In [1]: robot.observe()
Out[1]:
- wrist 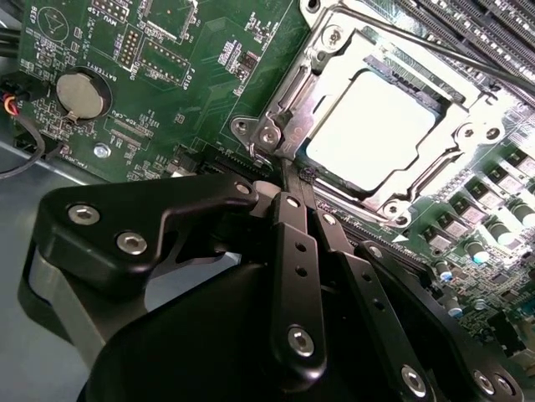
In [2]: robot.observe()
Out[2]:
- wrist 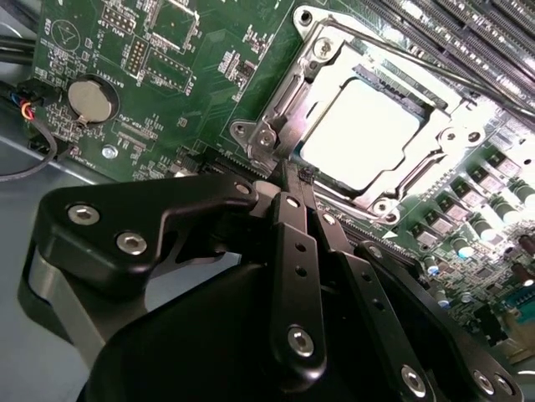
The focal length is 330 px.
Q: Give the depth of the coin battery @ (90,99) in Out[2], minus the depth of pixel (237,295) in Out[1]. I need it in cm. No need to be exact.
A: 7
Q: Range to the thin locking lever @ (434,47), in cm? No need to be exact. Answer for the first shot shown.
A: 12
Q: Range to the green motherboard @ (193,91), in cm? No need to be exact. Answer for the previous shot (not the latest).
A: 14
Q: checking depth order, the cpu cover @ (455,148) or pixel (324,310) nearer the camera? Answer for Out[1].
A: pixel (324,310)
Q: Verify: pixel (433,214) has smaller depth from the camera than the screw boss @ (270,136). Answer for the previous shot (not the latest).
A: No
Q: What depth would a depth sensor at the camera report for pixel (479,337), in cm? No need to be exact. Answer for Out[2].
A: 22
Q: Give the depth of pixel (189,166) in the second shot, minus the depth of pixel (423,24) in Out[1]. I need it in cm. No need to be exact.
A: 3
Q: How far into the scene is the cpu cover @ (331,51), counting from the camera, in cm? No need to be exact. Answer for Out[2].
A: 13
